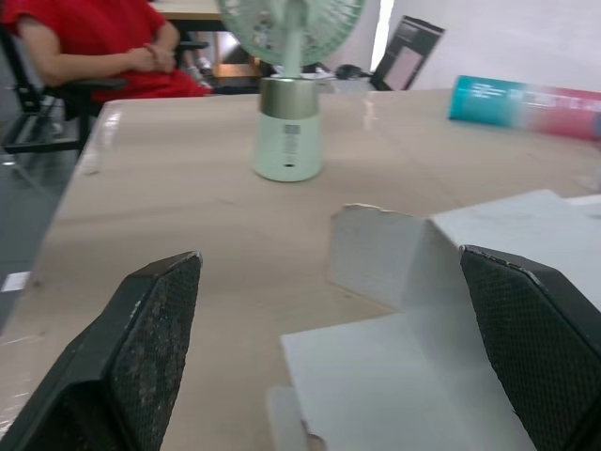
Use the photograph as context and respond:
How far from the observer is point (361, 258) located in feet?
0.838

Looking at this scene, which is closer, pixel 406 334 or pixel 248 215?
pixel 406 334

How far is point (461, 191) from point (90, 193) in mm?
388

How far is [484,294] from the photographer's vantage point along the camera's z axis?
8.9cm

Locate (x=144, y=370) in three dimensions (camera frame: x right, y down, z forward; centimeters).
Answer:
(-2.8, 2.5, 6.5)

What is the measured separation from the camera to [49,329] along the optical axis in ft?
0.779

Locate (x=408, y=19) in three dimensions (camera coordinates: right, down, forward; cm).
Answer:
(29.3, -58.1, 101.3)

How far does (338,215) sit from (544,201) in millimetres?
127

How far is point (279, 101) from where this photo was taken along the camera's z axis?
36.9 cm

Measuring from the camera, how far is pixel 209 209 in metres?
0.350

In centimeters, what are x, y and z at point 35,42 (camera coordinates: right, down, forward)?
(-67.0, -46.5, 91.1)

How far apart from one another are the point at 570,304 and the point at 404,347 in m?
0.178

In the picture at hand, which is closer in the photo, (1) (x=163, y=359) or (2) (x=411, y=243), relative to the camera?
(1) (x=163, y=359)

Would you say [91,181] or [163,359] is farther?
[91,181]

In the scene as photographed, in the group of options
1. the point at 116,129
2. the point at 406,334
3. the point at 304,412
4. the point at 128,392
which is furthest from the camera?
the point at 116,129

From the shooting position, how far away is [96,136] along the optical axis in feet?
1.560

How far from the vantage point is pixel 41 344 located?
0.749ft

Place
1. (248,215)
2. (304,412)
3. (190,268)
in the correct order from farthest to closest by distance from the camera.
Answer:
1. (248,215)
2. (304,412)
3. (190,268)

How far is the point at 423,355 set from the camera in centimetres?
22.8

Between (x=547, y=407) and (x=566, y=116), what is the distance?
591 mm

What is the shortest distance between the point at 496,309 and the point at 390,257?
0.162 metres

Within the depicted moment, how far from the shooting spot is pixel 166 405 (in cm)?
7.3

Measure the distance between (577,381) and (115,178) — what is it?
0.425 m
